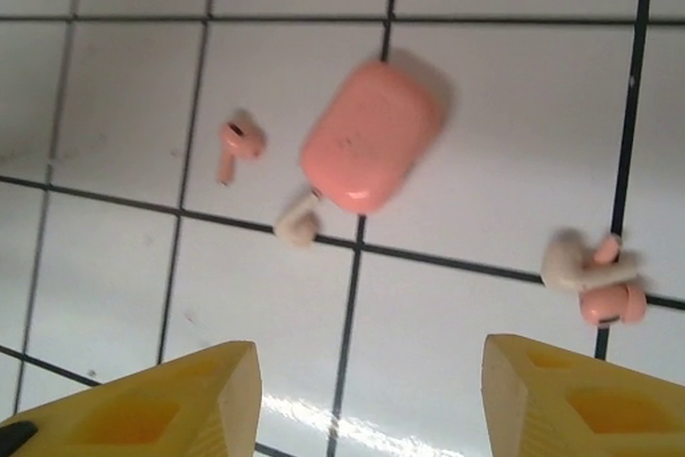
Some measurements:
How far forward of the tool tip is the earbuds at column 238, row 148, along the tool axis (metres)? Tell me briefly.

Roughly 0.156m.

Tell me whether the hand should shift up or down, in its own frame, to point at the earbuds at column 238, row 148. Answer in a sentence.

To aim directly at the earbuds at column 238, row 148, the end effector must shift, in its own frame, down.

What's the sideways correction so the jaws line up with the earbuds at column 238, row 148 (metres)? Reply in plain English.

0.058m left to line up with the earbuds at column 238, row 148.

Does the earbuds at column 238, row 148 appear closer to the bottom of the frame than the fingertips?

No.

